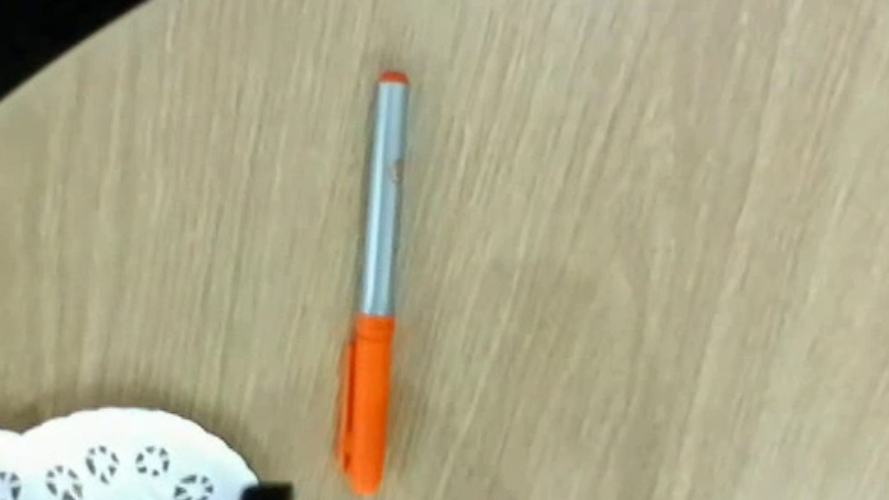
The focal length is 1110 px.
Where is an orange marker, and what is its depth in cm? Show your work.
Position in the image: (370, 347)
Opposite edges: (357, 491), (387, 72)
Apparent size = sqrt((387 - 357)^2 + (491 - 72)^2) = 420 px
Physical size: about 14.2 cm
Distance = focal length * physical size / apparent size = 1110 * 14.2 / 420 = 37.5 cm
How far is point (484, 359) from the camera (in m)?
0.388
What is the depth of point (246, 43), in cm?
35.0
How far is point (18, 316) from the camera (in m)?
0.372
